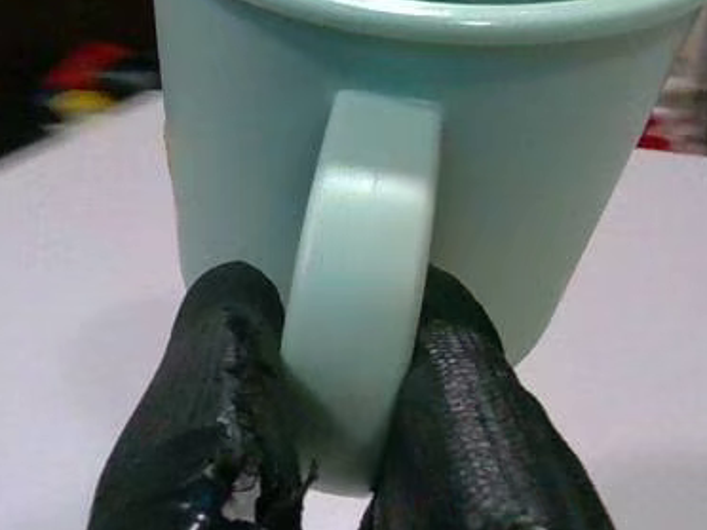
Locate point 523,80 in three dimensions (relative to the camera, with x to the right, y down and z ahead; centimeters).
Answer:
(1.8, -2.0, 8.6)

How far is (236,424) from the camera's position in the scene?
0.199 feet

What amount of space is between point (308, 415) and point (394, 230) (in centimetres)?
2.0

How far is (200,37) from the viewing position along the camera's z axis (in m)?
0.094

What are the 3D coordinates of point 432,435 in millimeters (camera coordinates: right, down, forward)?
(6, 14, 67)

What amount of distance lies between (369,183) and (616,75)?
3.7 centimetres

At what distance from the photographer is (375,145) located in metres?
0.080

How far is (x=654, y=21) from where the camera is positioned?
88 millimetres

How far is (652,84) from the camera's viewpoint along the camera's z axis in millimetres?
104

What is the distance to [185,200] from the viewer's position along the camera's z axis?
125 mm

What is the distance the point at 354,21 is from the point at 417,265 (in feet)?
0.086

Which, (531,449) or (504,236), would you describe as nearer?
(531,449)

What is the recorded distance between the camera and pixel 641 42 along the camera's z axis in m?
0.091

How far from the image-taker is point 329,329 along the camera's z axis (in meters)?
0.072

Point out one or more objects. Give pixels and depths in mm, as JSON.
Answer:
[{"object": "smooth mint-green mug", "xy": [443, 73], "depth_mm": 83}]

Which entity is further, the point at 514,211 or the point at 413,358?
the point at 514,211
